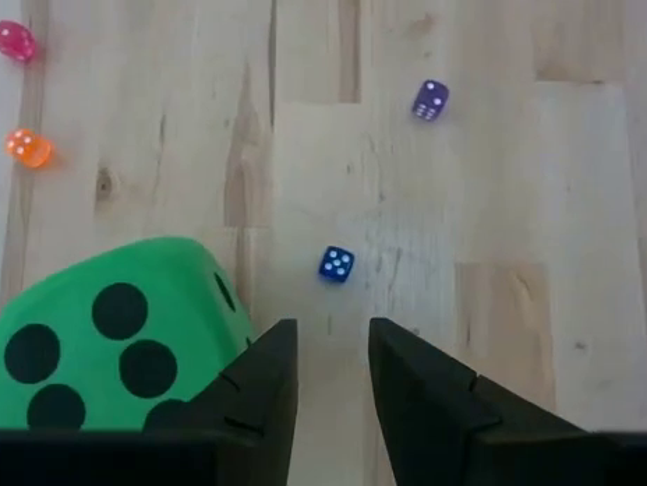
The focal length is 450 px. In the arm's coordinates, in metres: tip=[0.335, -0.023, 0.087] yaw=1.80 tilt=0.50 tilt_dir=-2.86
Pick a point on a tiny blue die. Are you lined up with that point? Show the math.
Tiny blue die: at (335, 263)
Spot straight below the gripper: (324, 331)
Gap right in the image ~ 0.005 m
Gap up in the image ~ 0.031 m
Image right, in the arm's axes = (cos(yaw), sin(yaw)) = (cos(1.80), sin(1.80)) = (-0.227, 0.974)
Image up, in the arm's axes = (-sin(yaw), cos(yaw)) = (-0.974, -0.227)
Move = gap right * image right + gap up * image up = 0.005 * (-0.227, 0.974) + 0.031 * (-0.974, -0.227) = (-0.031, -0.002) m
Goal = tip + move = (0.335, -0.023) + (-0.031, -0.002) = (0.304, -0.025) m
Distance to move = sqrt((-0.031)**2 + (-0.002)**2) = 0.031 m
Lined up (within 0.02 m)? 0.031 >= 0.02, so no
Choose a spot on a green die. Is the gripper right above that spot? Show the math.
Green die: at (110, 355)
Spot straight below the gripper: (324, 331)
Gap right in the image ~ -0.065 m
Gap up in the image ~ -0.006 m
Image right, in the arm's axes = (cos(yaw), sin(yaw)) = (cos(1.80), sin(1.80)) = (-0.227, 0.974)
Image up, in the arm's axes = (-sin(yaw), cos(yaw)) = (-0.974, -0.227)
Move = gap right * image right + gap up * image up = -0.065 * (-0.227, 0.974) + (-0.006) * (-0.974, -0.227) = (0.021, -0.062) m
Goal = tip + move = (0.335, -0.023) + (0.021, -0.062) = (0.356, -0.085) m
Distance to move = sqrt(0.021**2 + (-0.062)**2) = 0.065 m
Lined up (within 0.02 m)? 0.065 >= 0.02, so no
